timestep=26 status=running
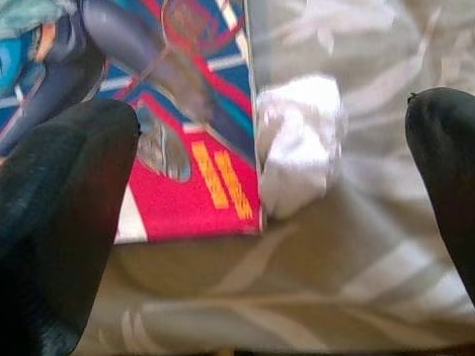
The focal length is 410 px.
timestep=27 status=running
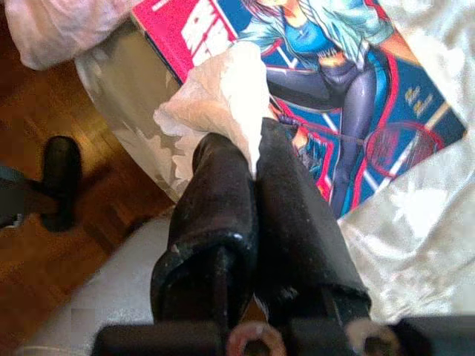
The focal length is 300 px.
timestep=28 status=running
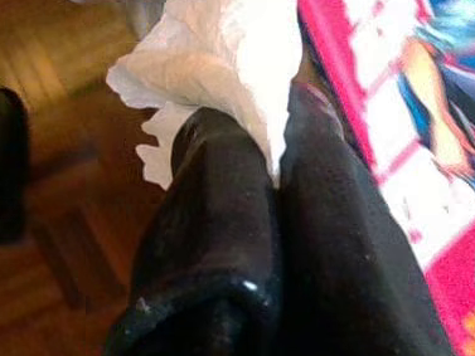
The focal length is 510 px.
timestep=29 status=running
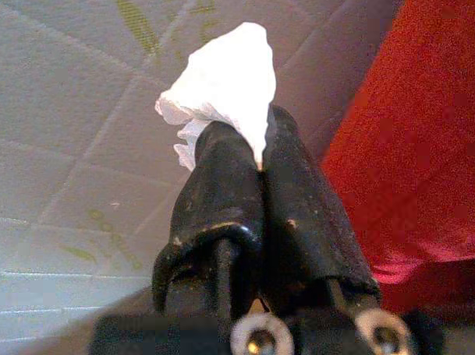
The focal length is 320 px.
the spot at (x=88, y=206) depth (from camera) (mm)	311
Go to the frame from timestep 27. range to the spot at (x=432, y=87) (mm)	205
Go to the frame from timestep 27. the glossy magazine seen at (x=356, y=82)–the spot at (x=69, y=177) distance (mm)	598
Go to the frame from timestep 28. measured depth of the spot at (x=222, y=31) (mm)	89
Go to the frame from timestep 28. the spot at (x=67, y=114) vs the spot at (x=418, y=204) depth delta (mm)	457
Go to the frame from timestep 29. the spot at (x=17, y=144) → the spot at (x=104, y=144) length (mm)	60
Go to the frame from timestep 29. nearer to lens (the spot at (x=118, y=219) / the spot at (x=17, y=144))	spot at (x=17, y=144)
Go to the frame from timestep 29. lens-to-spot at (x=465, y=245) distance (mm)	228
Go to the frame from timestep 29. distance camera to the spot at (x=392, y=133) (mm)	196
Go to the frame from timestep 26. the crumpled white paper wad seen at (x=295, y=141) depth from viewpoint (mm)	155
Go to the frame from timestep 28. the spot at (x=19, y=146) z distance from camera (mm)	671
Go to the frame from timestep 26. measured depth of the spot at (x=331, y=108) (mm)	158
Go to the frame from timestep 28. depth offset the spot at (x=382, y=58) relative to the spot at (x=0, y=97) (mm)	-450
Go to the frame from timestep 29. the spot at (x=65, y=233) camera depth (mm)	332
